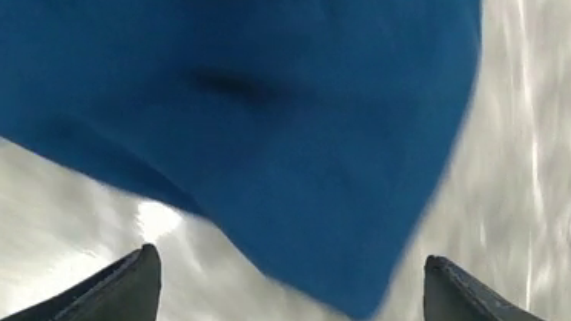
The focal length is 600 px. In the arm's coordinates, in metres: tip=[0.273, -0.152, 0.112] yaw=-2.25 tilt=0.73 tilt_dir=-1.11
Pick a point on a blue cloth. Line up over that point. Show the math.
Blue cloth: at (218, 16)
Going straight down, the gripper lands at: (219, 193)
Offset right in the image ≈ 0.001 m
Offset up in the image ≈ 0.065 m
Image right, in the arm's axes = (cos(yaw), sin(yaw)) = (cos(-2.25), sin(-2.25)) = (-0.628, -0.778)
Image up, in the arm's axes = (-sin(yaw), cos(yaw)) = (0.778, -0.628)
Move = offset right × image right + offset up × image up = 0.001 × (-0.628, -0.778) + 0.065 × (0.778, -0.628) = (0.050, -0.042) m
Goal = tip + move = (0.273, -0.152) + (0.050, -0.042) = (0.323, -0.194) m
Distance to move = √(0.050² + (-0.042)²) = 0.065 m
Lined up before moving (within 0.02 m)? 0.065 ≥ 0.02, so no
